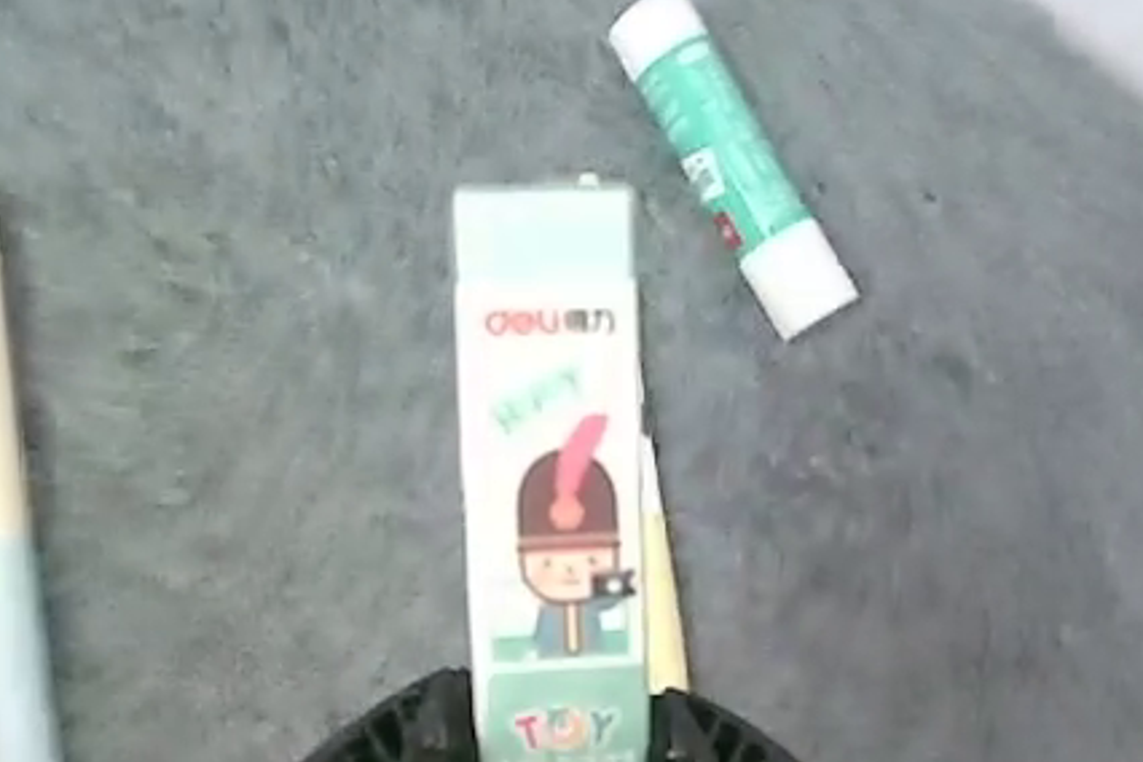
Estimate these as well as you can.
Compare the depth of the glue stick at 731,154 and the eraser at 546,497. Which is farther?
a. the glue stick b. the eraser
a
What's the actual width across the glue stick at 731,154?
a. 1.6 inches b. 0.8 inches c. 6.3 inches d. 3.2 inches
b
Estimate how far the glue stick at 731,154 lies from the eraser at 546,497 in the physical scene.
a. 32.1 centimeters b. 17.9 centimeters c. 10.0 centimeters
b
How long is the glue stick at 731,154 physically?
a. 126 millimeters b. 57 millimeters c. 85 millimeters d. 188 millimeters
c
